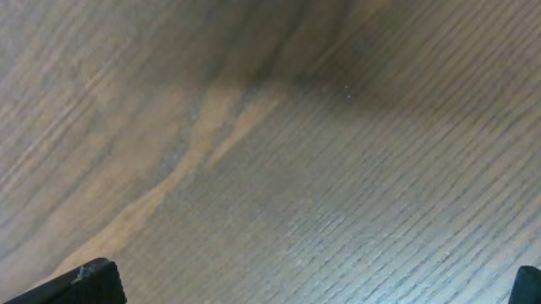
From where the picture was taken, the point at 166,294 is about 23.9 centimetres away.
The point at 60,175 is at a depth of 25.9 centimetres.
The range from the camera to the point at 233,94 is 22.7 centimetres.
The camera depth at the point at 262,137 is 22.2 centimetres.
The picture puts the point at 322,44 at a depth of 21.3 centimetres.
The picture puts the point at 183,41 at a depth of 23.5 centimetres.
The camera sees the point at 246,219 at a depth of 22.5 centimetres.
